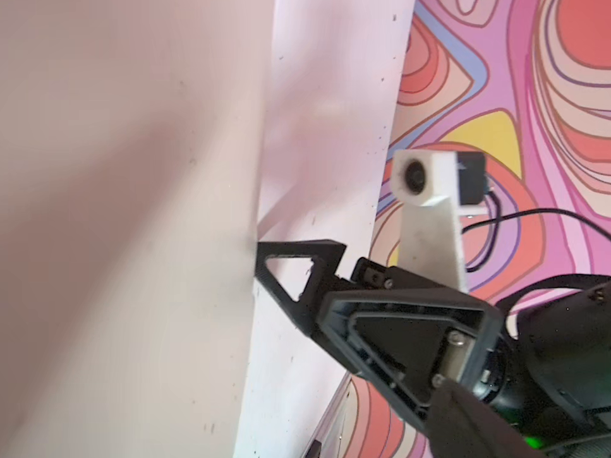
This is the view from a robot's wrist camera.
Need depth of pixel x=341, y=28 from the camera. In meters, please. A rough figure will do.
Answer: 0.35m.
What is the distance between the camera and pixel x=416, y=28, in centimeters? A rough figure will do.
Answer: 70cm.
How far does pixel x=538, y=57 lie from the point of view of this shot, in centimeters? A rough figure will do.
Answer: 66cm.
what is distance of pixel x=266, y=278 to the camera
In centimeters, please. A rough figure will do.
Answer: 30cm.
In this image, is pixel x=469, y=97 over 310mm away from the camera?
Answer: Yes.
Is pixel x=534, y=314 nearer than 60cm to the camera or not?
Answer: Yes.
